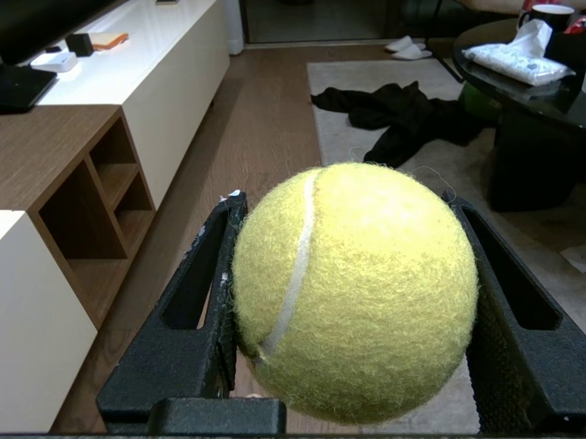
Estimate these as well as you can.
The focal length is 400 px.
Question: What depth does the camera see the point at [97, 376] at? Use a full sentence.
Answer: The range from the camera to the point at [97, 376] is 813 mm.

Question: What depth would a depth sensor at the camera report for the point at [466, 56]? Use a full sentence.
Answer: Seen from the camera, the point at [466, 56] lies at a depth of 959 mm.

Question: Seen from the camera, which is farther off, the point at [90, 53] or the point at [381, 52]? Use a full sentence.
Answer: When the point at [90, 53] and the point at [381, 52] are compared by camera distance, the farther is the point at [381, 52].

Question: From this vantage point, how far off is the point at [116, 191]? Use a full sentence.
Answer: From the lens, the point at [116, 191] is about 867 mm away.

